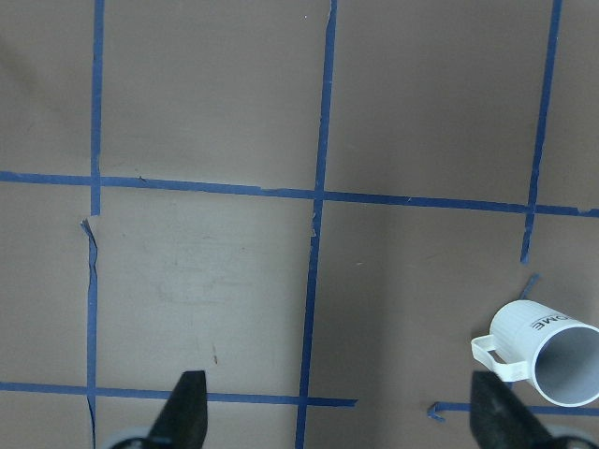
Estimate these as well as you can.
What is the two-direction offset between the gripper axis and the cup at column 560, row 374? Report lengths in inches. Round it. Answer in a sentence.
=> It's 10 inches to the right and 5 inches down in the gripper's frame.
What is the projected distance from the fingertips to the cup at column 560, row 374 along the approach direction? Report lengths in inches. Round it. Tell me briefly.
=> Something like 11 inches.
